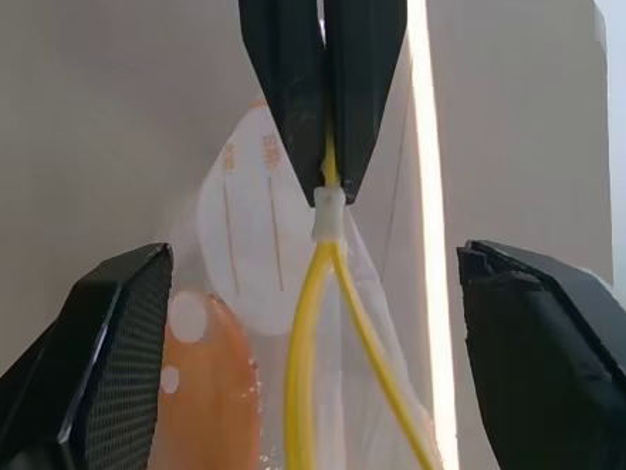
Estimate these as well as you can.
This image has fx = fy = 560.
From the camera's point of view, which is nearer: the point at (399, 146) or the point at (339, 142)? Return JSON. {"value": "point at (339, 142)"}
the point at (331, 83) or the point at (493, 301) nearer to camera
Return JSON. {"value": "point at (493, 301)"}
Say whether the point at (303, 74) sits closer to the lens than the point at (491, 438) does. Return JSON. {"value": false}
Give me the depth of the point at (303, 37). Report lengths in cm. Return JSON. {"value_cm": 10.9}
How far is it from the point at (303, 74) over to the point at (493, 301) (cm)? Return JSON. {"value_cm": 5.5}
